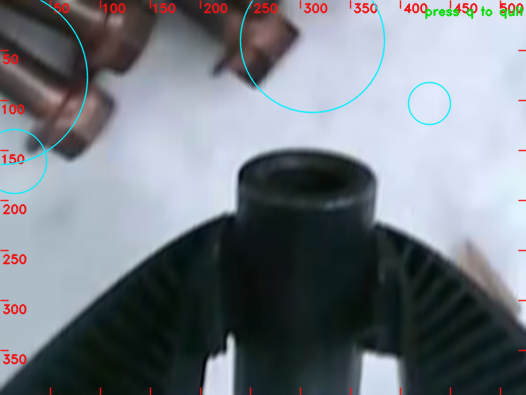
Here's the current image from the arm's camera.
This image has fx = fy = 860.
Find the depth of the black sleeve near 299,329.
The picture puts the black sleeve near 299,329 at a depth of 12.0 centimeters.

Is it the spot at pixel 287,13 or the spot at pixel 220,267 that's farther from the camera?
Between the spot at pixel 287,13 and the spot at pixel 220,267, the more distant from the lens is the spot at pixel 287,13.

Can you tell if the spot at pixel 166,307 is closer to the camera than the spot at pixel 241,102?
Yes.

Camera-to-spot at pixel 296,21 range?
The camera is separated from the spot at pixel 296,21 by 17.3 centimeters.

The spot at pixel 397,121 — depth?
From the lens, the spot at pixel 397,121 is about 17.6 centimeters away.

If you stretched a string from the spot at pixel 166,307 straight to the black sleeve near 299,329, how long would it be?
The actual distance between the spot at pixel 166,307 and the black sleeve near 299,329 is close to 2.0 centimeters.

